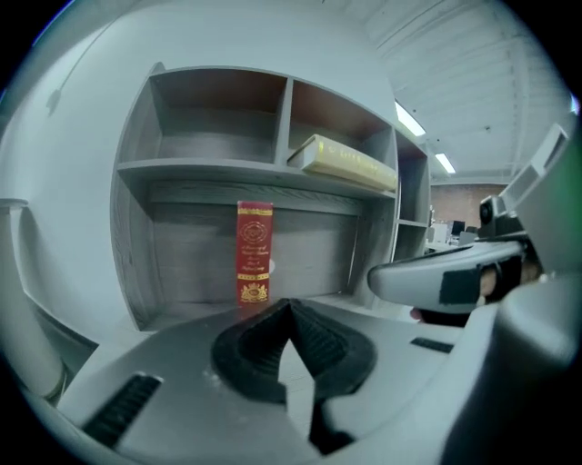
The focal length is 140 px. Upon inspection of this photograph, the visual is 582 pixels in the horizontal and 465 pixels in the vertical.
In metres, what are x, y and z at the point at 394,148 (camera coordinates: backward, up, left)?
(-0.287, 0.229, -0.281)

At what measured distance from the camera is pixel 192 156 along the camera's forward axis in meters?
0.267

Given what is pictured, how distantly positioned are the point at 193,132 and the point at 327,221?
0.446 m

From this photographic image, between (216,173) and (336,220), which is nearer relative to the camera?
(216,173)

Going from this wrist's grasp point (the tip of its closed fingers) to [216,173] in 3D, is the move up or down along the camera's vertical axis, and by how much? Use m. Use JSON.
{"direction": "up", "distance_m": 0.162}

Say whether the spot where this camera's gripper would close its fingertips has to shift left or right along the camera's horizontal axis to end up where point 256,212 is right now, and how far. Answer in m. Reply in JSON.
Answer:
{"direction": "left", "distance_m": 0.055}

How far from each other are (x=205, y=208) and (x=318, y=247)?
330 mm

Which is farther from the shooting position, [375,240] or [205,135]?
[375,240]

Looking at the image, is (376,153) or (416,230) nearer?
(376,153)

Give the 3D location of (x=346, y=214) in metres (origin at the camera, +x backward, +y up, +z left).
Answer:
(-0.419, 0.056, -0.179)

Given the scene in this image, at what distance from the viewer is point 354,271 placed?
43.8 cm

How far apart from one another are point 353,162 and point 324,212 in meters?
0.191

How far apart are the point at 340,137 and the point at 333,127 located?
45mm

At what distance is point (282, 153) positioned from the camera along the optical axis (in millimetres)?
210

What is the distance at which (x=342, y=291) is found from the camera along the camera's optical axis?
0.456 meters

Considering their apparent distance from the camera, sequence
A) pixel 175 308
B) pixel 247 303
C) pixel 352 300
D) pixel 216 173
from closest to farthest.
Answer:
pixel 247 303
pixel 216 173
pixel 175 308
pixel 352 300

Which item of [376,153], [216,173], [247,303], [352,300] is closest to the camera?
[247,303]

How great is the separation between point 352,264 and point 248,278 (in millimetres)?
380

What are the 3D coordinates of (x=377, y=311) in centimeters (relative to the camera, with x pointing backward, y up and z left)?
(-33.5, -23.5, -25.7)

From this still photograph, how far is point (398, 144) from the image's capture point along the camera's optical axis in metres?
0.347

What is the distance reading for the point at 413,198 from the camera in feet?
1.425

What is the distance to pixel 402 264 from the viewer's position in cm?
7.7

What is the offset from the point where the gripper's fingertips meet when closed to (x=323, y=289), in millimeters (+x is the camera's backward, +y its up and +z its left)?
(-323, -138, -99)

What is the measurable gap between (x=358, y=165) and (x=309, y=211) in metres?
0.194

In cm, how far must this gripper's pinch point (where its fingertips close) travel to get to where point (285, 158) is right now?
20.5

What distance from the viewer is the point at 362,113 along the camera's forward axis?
0.262 meters

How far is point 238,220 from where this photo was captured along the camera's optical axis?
0.592 ft
